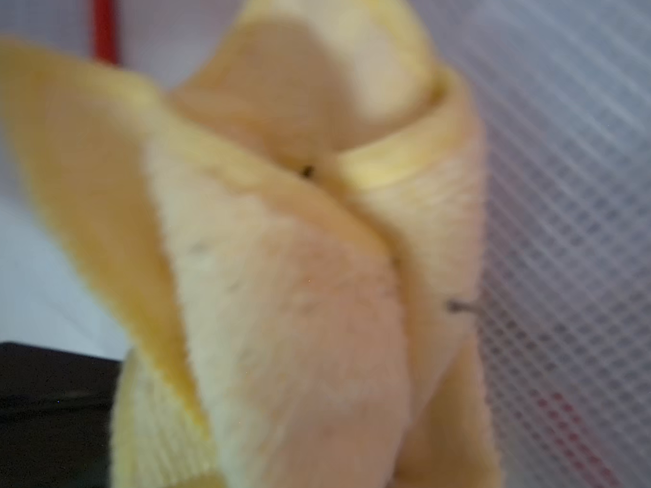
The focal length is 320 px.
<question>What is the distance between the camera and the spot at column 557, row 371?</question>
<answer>Approx. 0.079 m.</answer>
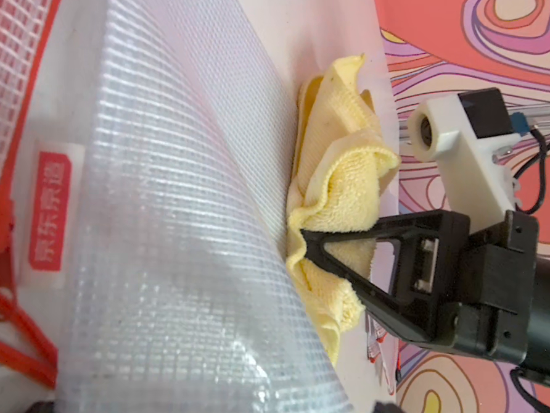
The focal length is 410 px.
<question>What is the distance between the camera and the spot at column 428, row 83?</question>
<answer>Approx. 0.823 m.</answer>
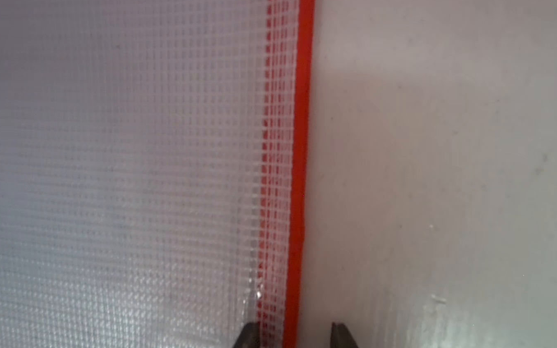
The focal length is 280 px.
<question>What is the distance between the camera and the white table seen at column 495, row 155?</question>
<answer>Approx. 0.078 m.</answer>
